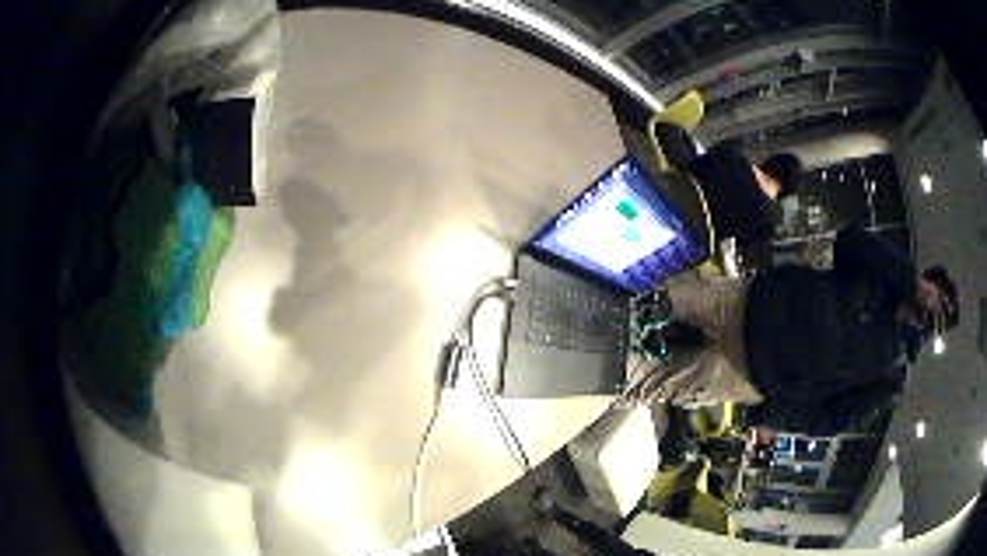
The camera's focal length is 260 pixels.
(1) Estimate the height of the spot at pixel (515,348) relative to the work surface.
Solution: 1.5 cm
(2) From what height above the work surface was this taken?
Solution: 36.5 cm
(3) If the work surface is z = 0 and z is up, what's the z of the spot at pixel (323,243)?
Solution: 0.0 cm
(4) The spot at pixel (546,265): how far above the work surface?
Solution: 1.6 cm
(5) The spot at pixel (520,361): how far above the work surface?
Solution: 1.5 cm
